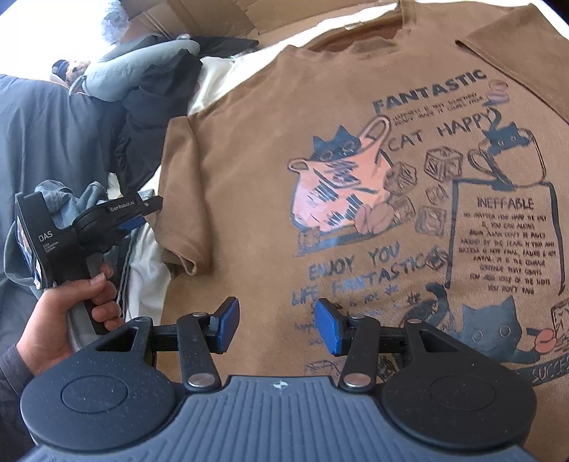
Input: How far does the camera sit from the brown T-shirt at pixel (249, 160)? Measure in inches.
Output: 10.2 in.
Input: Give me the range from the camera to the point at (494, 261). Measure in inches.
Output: 4.7 in.
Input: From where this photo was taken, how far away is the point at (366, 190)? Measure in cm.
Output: 18.2 cm.
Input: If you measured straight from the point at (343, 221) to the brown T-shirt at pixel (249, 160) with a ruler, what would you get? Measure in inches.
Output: 5.1 in.
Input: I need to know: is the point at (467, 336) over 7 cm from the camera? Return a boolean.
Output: True
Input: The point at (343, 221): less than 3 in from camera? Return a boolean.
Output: False
